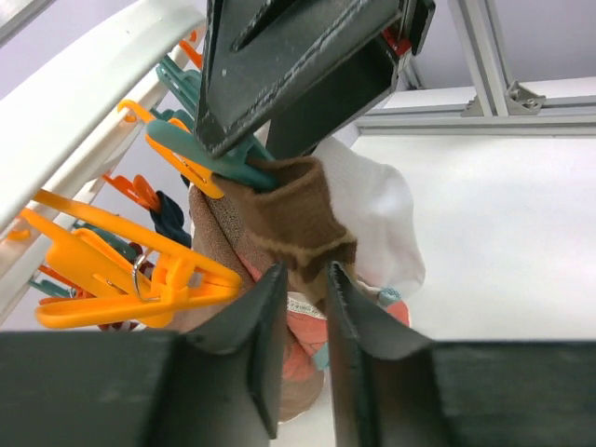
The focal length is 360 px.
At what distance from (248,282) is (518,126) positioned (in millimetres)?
532

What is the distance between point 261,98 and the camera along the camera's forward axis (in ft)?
0.39

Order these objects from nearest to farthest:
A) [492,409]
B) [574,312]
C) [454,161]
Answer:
[492,409], [574,312], [454,161]

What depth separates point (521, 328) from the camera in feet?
1.31

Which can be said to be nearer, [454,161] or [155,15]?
[155,15]

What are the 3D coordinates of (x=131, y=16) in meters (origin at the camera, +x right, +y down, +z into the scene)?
(-0.052, -0.064, 0.110)

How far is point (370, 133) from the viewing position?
81.8 cm

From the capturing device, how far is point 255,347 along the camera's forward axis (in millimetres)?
71

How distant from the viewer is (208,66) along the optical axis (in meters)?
0.12

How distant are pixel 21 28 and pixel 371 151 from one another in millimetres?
643

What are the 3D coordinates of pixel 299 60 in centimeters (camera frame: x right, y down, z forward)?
(-0.1, -5.1, 11.3)

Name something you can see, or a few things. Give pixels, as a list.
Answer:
- white sock (372,214)

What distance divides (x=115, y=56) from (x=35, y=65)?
486 mm

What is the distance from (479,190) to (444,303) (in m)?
0.20

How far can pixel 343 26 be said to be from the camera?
104mm

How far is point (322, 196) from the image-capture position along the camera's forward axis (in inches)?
5.39

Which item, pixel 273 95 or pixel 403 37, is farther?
pixel 403 37

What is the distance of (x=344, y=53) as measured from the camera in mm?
113
